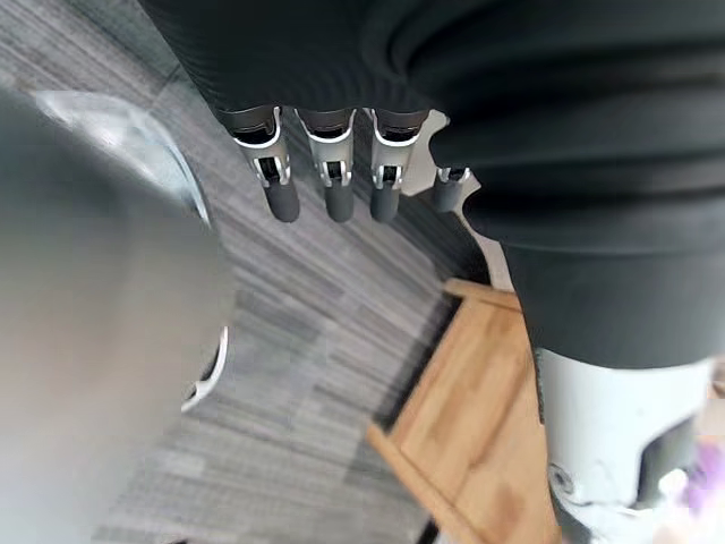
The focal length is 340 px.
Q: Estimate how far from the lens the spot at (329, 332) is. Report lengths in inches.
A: about 28 inches
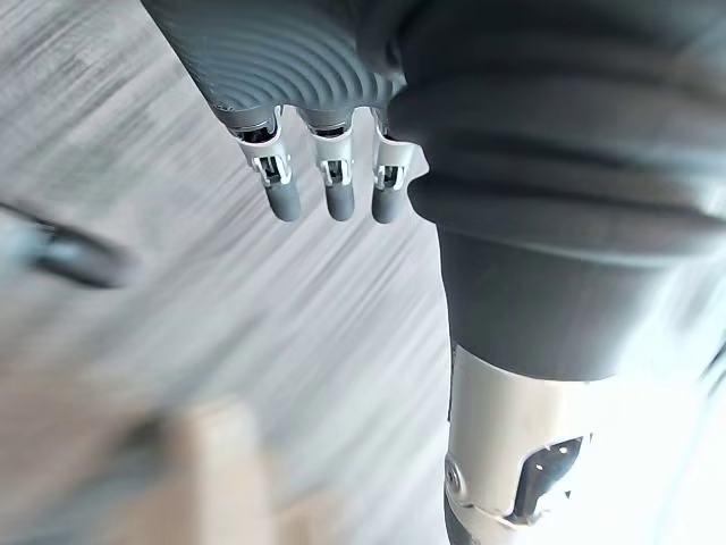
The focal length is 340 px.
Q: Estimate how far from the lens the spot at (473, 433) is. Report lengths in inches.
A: about 3 inches
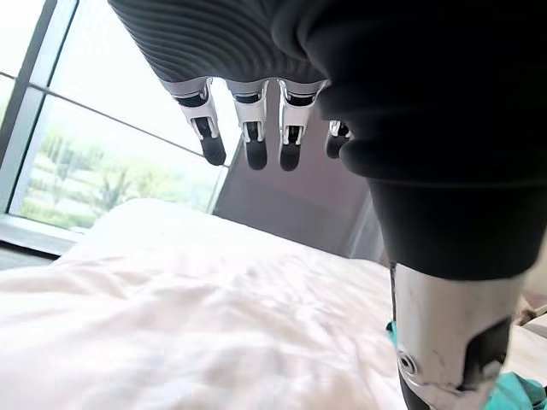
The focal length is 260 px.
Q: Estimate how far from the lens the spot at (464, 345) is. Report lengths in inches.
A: about 3 inches
